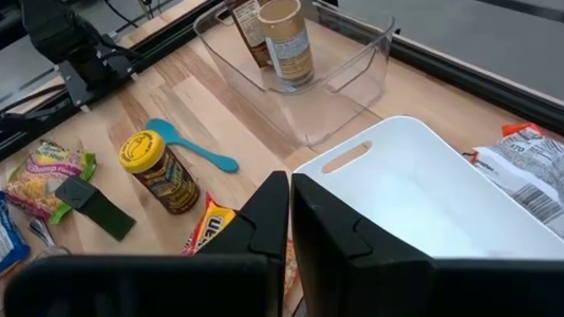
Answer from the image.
Q1. To look directly at the yellow-lidded jar, should a person facing the camera head-on turn right or left?
A) right B) left
A1. A) right

Q2. After spinning the image a half circle, would the yellow-lidded jar lie left or right of centre?
A) right B) left
A2. A) right

